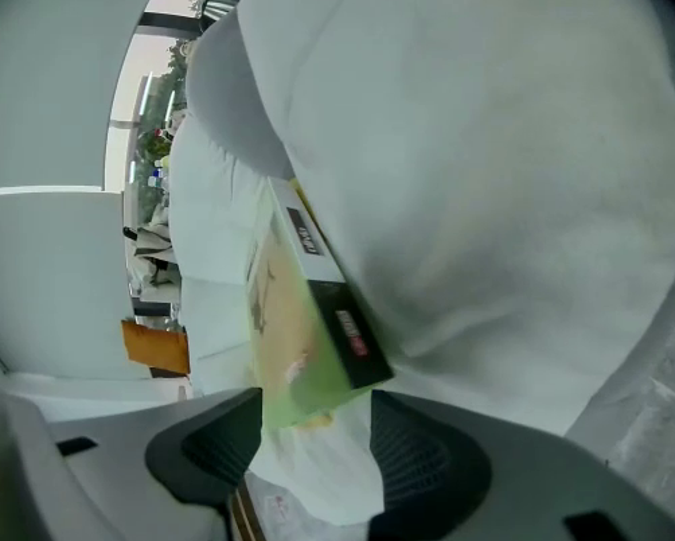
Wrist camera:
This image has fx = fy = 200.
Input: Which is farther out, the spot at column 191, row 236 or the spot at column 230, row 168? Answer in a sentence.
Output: For the spot at column 191, row 236 versus the spot at column 230, row 168, the deeper object is the spot at column 191, row 236.
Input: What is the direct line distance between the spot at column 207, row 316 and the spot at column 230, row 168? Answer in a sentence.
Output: The estimated distance from the spot at column 230, row 168 to the spot at column 207, row 316 is 32.8 centimetres.
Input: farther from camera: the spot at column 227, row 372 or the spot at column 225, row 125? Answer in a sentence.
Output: Between the spot at column 227, row 372 and the spot at column 225, row 125, the more distant from the lens is the spot at column 227, row 372.
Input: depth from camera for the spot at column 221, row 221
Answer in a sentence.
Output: The spot at column 221, row 221 has a depth from the camera of 37.4 centimetres.
